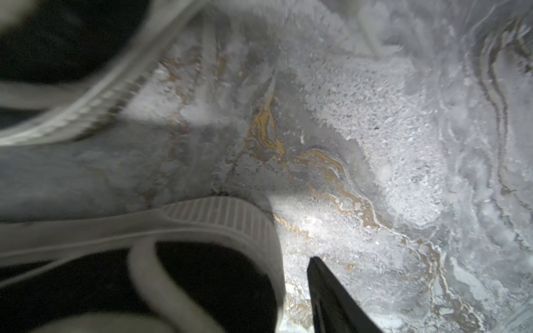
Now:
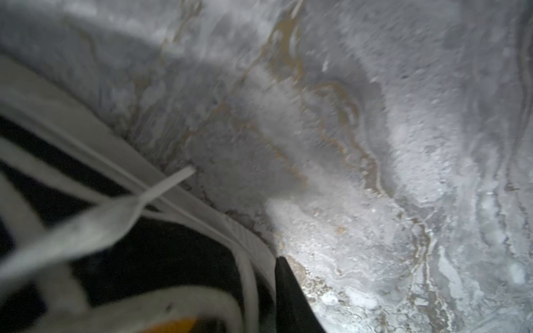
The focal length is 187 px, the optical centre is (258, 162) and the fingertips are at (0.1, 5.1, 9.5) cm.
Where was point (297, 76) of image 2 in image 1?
[280, 154]
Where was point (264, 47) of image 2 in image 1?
[246, 140]
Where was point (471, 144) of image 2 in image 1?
[456, 164]
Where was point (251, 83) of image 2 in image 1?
[241, 170]
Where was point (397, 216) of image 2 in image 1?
[402, 242]
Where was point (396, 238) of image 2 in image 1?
[405, 260]
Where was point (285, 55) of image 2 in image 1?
[265, 140]
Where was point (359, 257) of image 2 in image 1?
[374, 285]
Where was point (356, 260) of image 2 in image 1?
[372, 288]
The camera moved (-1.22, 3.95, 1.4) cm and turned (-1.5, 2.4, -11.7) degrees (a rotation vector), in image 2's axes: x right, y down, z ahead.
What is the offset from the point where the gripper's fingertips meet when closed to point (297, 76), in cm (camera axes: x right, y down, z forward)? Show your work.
In image 1: (280, 154)
Lens distortion: small
Corrected for the turn = (280, 154) rotated by (1.5, -2.4, 11.7) degrees = (274, 153)
Shift in y = 153 - 76 = 77 px
Pixels from centre = 153 - 162 = -9 px
Depth = (focal length · move down - pixels from centre · move ahead) / shift = (187 · 3.95 - (-9) · 1.4) / 77 = (738.65 - (-12.6)) / 77 = 751.25 / 77 = 9.8 cm
Right of the camera ≈ 2.1 cm
Down from the camera ≈ -4.2 cm
Offset = (right, down, depth) - fingertips = (2.1, -4.2, 9.8) - (0.1, 5.1, 9.5) = (2.0, -9.3, 0.3) cm
Between the fingers? no
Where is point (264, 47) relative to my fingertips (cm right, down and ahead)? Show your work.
In image 1: (246, 140)
Lens distortion: small
Corrected for the turn = (246, 140) rotated by (1.5, -2.4, 11.7) degrees = (243, 132)
Shift in y = 132 - 47 = 85 px
Pixels from centre = 132 - 162 = -30 px
Depth = (focal length · move down - pixels from centre · move ahead) / shift = (187 · 3.95 - (-30) · 1.4) / 85 = (738.65 - (-42)) / 85 = 780.65 / 85 = 9.2 cm
Right of the camera ≈ 0.3 cm
Down from the camera ≈ -5.3 cm
Offset = (right, down, depth) - fingertips = (0.3, -5.3, 9.2) - (0.1, 5.1, 9.5) = (0.2, -10.4, -0.3) cm
Between the fingers? no
